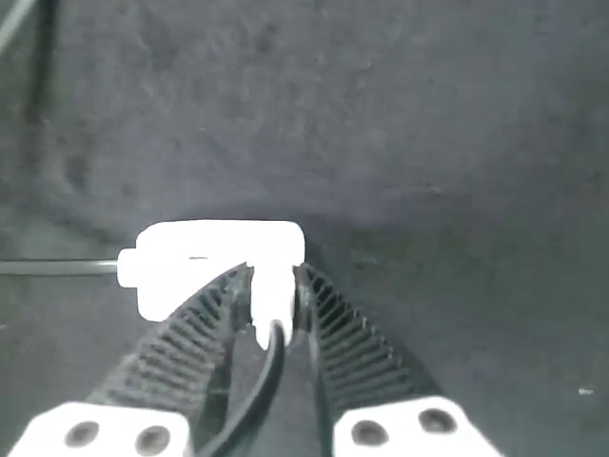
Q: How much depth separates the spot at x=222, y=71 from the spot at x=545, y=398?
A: 21 mm
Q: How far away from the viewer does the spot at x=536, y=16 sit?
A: 119 mm
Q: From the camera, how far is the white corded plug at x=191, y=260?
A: 128 mm
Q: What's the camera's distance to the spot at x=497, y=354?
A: 145 mm
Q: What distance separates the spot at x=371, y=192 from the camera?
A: 133 mm
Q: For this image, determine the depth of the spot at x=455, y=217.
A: 134 mm
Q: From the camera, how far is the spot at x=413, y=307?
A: 142 mm
